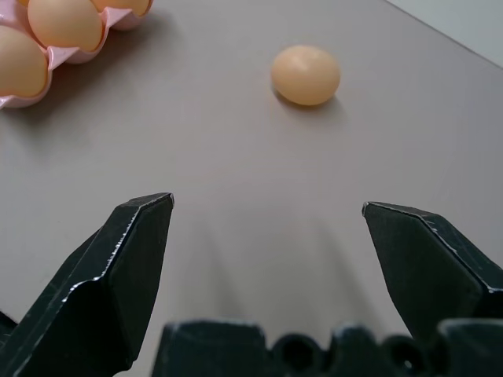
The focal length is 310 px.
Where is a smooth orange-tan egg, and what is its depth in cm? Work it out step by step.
Location: (304, 72)
Opposite edges: (271, 75), (339, 75)
Apparent span = 339 - 271 = 68 px
True span: about 4.9 cm
Depth = focal length * true span / apparent span = 310 * 4.9 / 68 = 22.3 cm
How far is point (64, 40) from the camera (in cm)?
17.9
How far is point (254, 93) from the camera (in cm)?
23.0
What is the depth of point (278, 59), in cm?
21.2
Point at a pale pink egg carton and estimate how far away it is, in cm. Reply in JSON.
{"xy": [115, 19], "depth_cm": 19.9}
